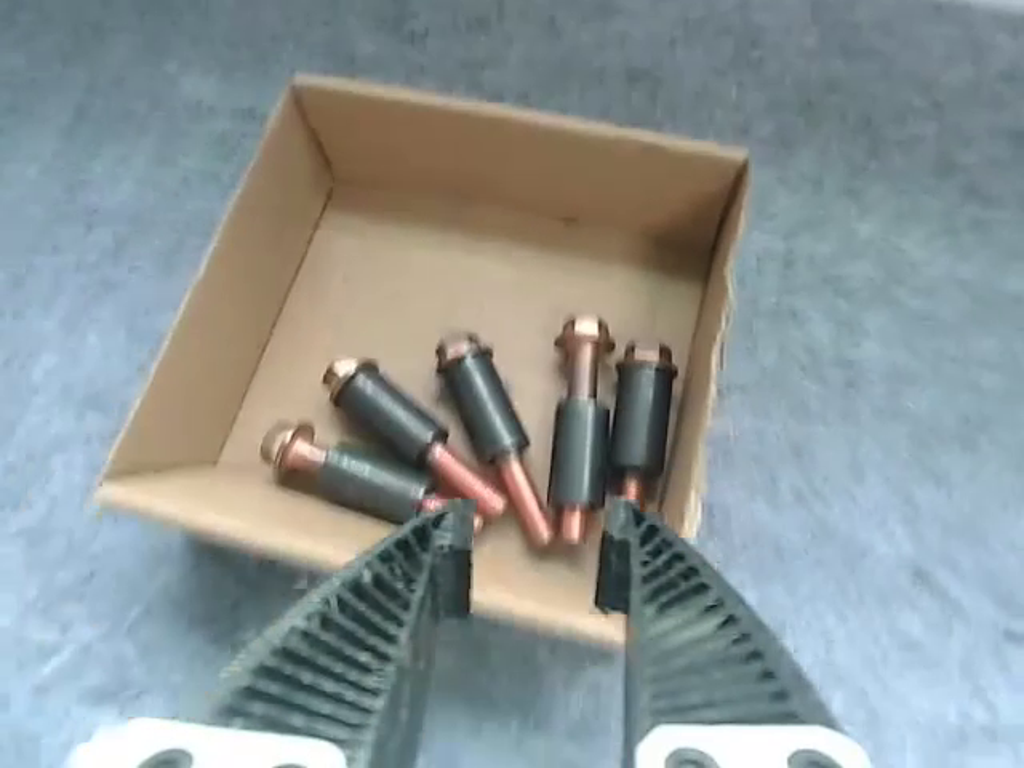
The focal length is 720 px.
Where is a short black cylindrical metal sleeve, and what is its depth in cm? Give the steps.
Position in the image: (578, 480)
Edges: (576, 504), (581, 398)
Size in pixels = √((581 - 576)² + (504 - 398)²) = 106 px
Real size ≈ 3.3 cm
Distance from the camera = focal length · real size / size in pixels = 720 · 3.3 / 106 = 22.4 cm
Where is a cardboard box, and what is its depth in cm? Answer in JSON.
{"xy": [396, 220], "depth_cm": 27.7}
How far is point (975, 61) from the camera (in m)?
0.29
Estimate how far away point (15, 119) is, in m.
0.31
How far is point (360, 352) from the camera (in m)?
0.26
